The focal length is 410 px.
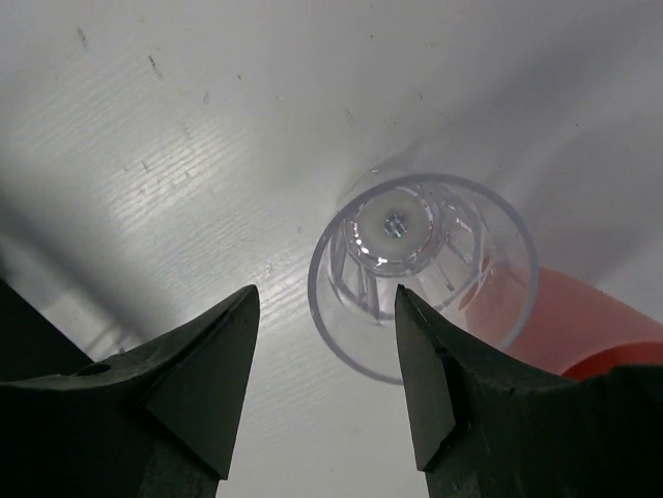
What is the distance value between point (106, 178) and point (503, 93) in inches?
8.62

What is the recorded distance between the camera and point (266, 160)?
221 millimetres

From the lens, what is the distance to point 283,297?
0.247 metres

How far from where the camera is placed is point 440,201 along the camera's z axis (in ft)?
0.751

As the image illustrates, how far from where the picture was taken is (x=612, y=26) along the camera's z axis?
7.92 inches

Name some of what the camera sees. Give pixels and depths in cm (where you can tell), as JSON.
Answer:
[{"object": "pink tumbler", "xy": [580, 323], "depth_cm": 15.5}, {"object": "clear glass", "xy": [394, 224]}, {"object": "table", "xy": [155, 156], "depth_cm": 22.0}]

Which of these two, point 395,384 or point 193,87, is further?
point 395,384

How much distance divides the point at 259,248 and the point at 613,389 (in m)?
0.214

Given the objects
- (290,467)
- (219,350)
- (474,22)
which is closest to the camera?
(219,350)

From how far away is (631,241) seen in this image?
0.778ft

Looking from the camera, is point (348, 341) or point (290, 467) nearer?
point (348, 341)

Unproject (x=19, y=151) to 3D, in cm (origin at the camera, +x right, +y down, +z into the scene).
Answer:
(-17.3, -5.1, 21.8)

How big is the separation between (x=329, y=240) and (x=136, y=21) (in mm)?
148

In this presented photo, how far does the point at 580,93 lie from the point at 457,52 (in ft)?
0.228

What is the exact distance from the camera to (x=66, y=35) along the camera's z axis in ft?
0.658

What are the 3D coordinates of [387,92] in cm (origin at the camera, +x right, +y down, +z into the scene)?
(2.5, -8.0, 21.0)

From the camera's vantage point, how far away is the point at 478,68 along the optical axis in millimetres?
207

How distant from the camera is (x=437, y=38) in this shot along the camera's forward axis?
7.97 inches
